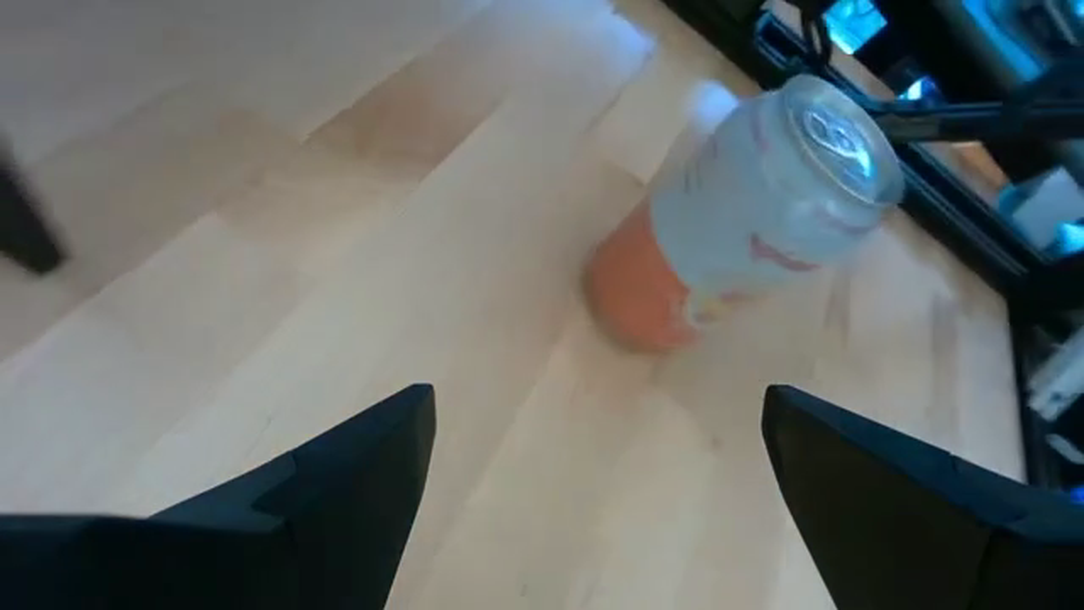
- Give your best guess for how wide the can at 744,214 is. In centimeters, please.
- The width of the can at 744,214 is 5.8 centimeters.
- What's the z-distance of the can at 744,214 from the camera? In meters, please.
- The range from the camera to the can at 744,214 is 0.191 meters.
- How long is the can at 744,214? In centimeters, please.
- The estimated length of the can at 744,214 is 13.3 centimeters.
